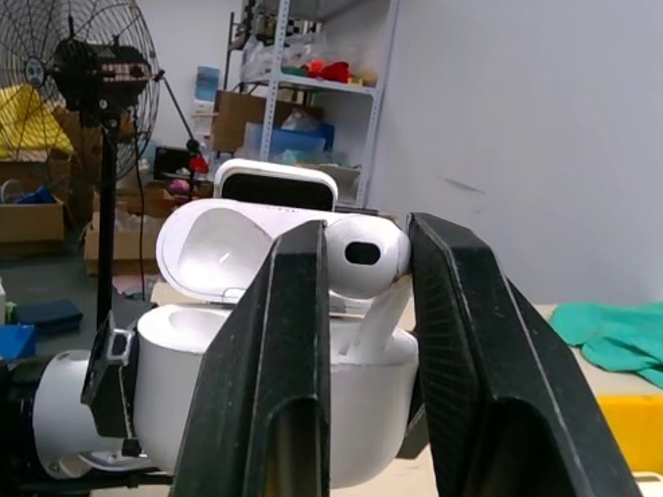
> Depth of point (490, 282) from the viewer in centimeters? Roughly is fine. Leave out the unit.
7
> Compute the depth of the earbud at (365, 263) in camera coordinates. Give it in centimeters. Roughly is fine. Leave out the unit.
10
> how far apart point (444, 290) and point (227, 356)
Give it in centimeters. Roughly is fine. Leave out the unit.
3
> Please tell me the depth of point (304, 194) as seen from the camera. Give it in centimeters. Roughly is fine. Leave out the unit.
18
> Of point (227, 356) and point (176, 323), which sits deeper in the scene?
point (176, 323)
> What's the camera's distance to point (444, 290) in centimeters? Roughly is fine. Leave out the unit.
7
